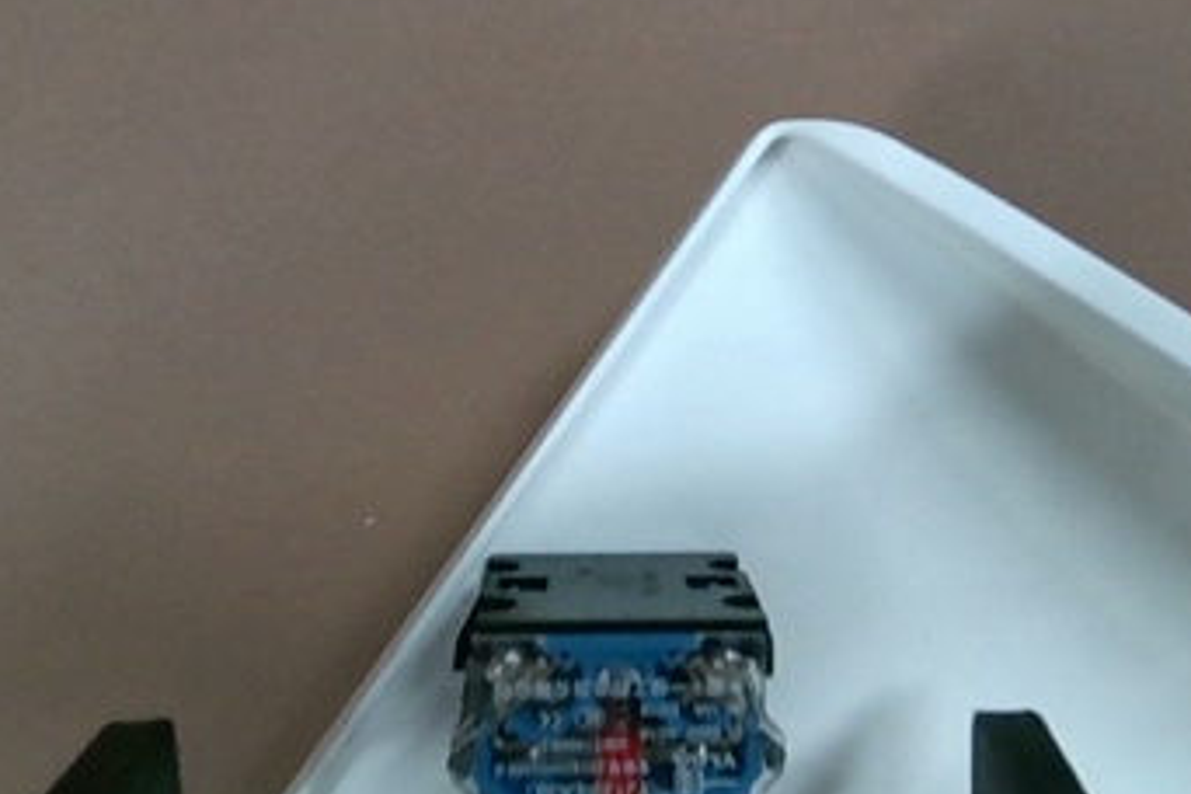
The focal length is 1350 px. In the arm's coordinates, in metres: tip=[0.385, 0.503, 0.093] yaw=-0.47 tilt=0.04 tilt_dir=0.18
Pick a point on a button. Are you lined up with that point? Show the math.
Button: at (611, 757)
Where the gripper would land: (578, 746)
Offset right in the image: about 0.004 m
Offset up in the image: about 0.008 m
Image right, in the arm's axes = (cos(yaw), sin(yaw)) = (cos(-0.47), sin(-0.47)) = (0.892, -0.453)
Image up, in the arm's axes = (-sin(yaw), cos(yaw)) = (0.453, 0.892)
Move = offset right * image right + offset up * image up = 0.004 * (0.892, -0.453) + 0.008 * (0.453, 0.892) = (0.007, 0.005) m
Target = tip + move = (0.385, 0.503) + (0.007, 0.005) = (0.392, 0.508) m
Length of the move = sqrt(0.007^2 + 0.005^2) = 0.009 m
Lined up (within 0.02 m)? 0.009 < 0.02, so yes
